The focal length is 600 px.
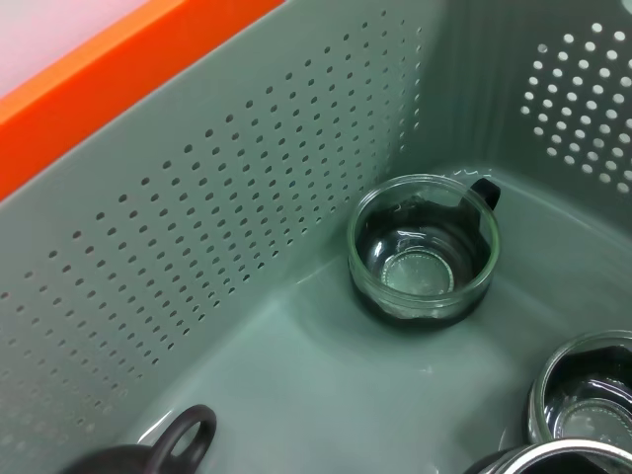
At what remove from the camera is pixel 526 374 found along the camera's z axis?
30.0 centimetres

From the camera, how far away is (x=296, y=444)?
297mm

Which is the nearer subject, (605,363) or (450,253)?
(605,363)

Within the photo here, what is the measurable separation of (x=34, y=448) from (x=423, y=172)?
24.7 centimetres

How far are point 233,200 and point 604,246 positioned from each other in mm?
205

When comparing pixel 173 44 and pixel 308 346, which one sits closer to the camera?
pixel 173 44

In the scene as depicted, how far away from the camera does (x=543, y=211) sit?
342 mm

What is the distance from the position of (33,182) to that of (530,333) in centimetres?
24.3

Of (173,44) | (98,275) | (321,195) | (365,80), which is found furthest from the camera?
(321,195)

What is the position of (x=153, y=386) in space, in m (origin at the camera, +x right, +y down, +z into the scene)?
(-0.078, 0.073, 0.302)

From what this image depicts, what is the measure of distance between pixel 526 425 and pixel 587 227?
12.7 cm

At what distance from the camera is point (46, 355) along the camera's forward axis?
0.233 metres

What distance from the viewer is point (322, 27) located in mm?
231

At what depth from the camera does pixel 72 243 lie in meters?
0.210

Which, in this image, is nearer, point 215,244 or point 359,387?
point 215,244

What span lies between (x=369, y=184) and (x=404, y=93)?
5.6 cm

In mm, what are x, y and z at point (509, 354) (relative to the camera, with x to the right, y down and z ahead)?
(101, 57, 307)

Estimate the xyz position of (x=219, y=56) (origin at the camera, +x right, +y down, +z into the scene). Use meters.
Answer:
(-0.030, -0.063, 0.207)

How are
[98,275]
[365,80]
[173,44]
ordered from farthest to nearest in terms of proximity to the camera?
[365,80] > [98,275] > [173,44]

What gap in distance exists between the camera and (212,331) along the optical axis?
31.3 cm

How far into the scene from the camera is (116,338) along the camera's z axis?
258 mm

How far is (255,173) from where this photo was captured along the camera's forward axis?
25.9cm

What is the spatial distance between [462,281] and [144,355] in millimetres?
168
